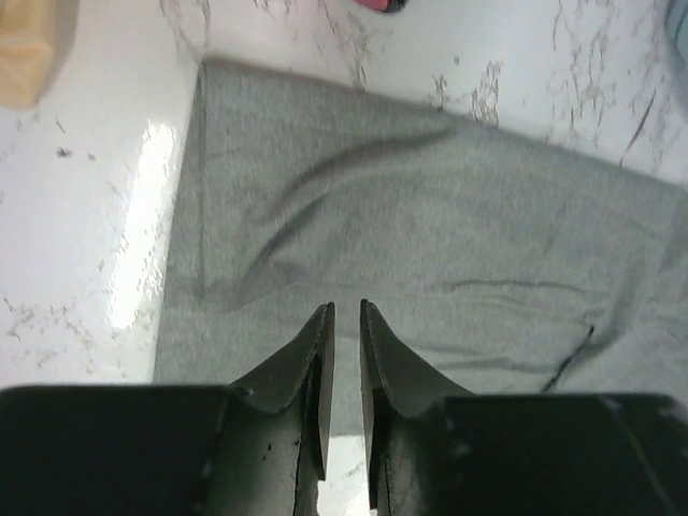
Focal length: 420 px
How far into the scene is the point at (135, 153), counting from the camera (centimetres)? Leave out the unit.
26.9

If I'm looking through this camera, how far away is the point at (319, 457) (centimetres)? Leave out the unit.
10.1

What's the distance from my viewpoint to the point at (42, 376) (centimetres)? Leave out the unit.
30.1

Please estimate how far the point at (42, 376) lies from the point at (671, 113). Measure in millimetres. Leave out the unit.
551

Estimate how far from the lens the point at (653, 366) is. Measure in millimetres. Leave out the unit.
474

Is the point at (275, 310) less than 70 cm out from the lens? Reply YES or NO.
YES

